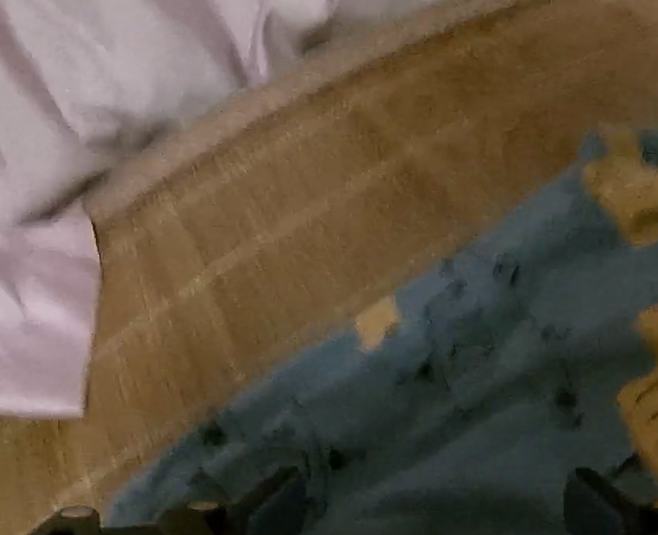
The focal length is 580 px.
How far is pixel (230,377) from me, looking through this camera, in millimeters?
251 mm
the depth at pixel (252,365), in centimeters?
25.1 cm
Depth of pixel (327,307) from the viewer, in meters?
0.257 m
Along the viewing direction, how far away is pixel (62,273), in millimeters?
310 mm
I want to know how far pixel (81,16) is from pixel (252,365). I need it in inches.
9.8 in
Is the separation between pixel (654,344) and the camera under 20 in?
yep
